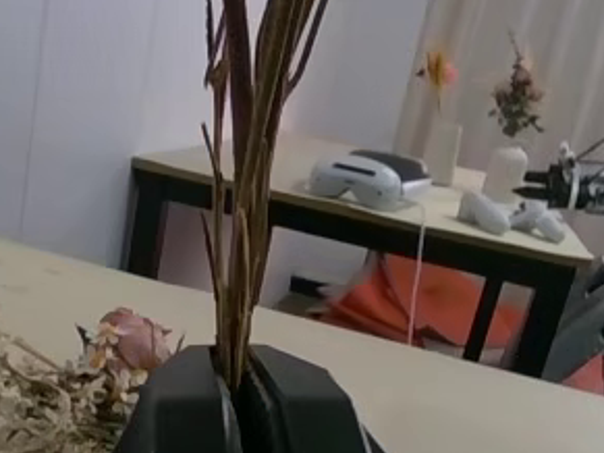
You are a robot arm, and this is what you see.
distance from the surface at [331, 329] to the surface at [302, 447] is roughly 0.696 m
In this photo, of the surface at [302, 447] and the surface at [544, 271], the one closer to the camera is the surface at [302, 447].
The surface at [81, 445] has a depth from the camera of 0.365 m.
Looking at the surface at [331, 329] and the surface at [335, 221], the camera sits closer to the surface at [331, 329].
